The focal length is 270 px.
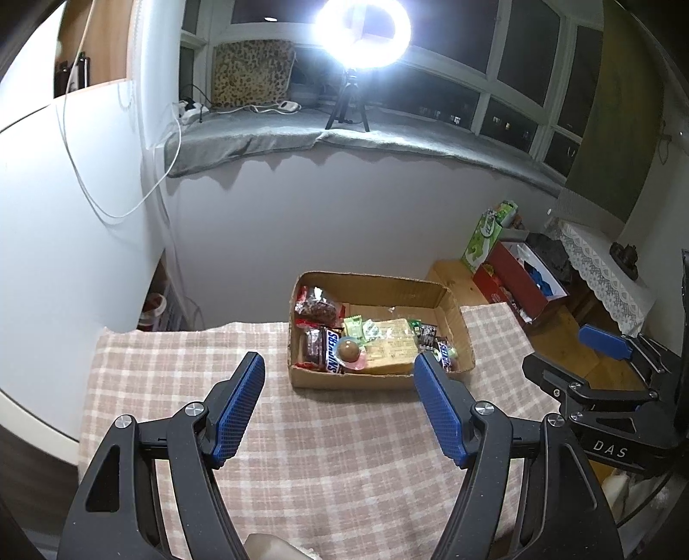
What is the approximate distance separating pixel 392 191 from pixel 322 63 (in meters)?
0.81

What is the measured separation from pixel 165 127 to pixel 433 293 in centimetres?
85.1

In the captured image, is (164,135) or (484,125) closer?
(164,135)

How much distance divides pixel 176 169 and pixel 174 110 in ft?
1.00

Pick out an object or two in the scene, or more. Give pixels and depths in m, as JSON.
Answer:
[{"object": "red box", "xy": [516, 284], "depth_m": 0.771}, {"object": "tan wrapped slab", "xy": [389, 351], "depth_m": 0.345}, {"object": "green carton", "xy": [486, 232], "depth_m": 0.884}, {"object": "shallow cardboard box", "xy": [379, 381], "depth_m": 0.316}, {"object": "checked tablecloth", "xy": [327, 465], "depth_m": 0.272}, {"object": "dark red bag", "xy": [316, 303], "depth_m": 0.392}]

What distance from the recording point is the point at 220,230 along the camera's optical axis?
0.72m

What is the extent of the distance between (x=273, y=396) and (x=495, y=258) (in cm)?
89.1

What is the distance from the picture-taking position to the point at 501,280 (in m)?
0.85

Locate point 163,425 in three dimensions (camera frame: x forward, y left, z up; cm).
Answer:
(6.6, 6.0, -4.7)

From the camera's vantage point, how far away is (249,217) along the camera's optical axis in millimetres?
710

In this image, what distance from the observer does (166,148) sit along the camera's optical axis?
49.2cm

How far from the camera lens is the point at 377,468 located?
274 mm

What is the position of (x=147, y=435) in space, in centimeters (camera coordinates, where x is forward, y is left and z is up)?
(6.0, 6.4, -5.0)

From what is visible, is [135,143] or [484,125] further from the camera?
[484,125]

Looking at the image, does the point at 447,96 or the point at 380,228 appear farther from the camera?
the point at 447,96

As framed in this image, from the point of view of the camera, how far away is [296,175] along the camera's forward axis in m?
0.66

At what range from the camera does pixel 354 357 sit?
0.32 metres

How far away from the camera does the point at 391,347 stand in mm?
352
